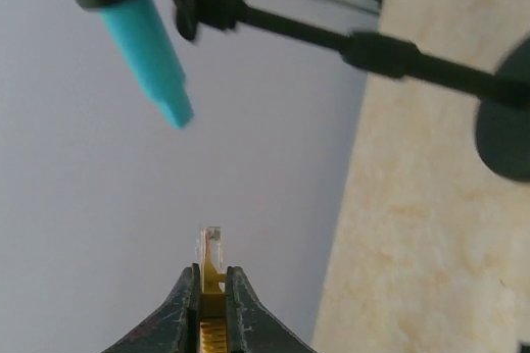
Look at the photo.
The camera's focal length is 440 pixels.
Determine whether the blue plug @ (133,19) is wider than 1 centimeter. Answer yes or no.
yes
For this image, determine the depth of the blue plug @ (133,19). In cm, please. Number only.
25.4
